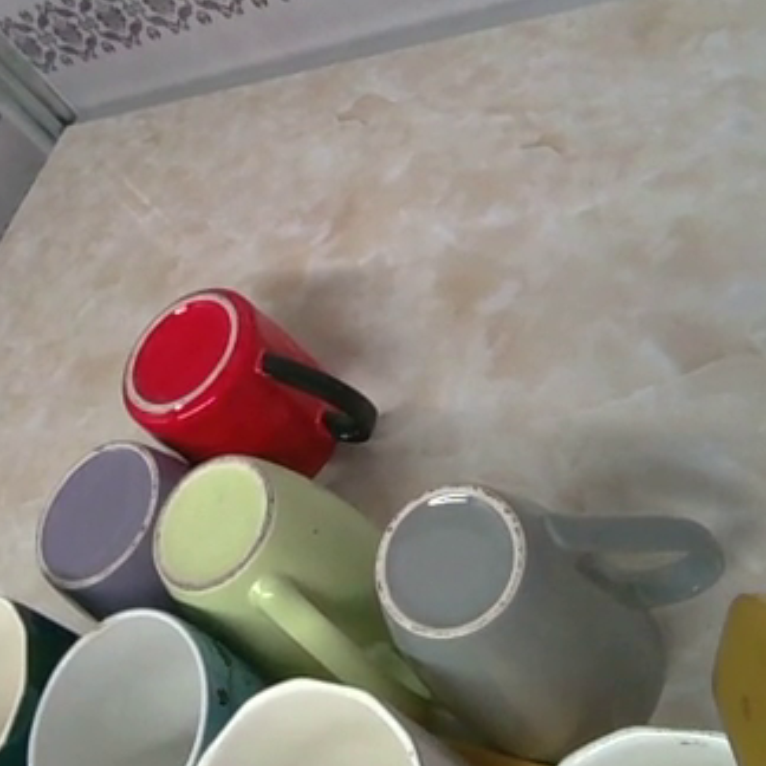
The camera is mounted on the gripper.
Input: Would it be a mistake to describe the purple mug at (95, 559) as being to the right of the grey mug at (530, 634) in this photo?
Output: yes
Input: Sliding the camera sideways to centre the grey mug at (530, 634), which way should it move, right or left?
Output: right
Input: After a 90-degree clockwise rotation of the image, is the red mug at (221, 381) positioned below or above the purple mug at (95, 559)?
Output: below
